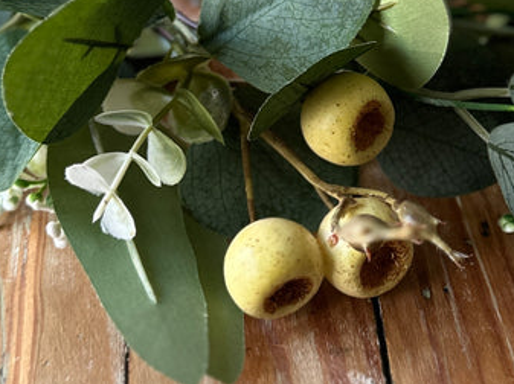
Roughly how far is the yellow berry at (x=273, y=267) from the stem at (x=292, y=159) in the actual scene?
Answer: 37 millimeters
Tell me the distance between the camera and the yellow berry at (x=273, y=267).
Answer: 343 millimeters
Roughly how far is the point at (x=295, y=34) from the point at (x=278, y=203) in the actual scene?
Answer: 42 millimeters
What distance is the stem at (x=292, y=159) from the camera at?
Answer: 373 millimeters
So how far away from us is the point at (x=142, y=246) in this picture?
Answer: 359 millimeters
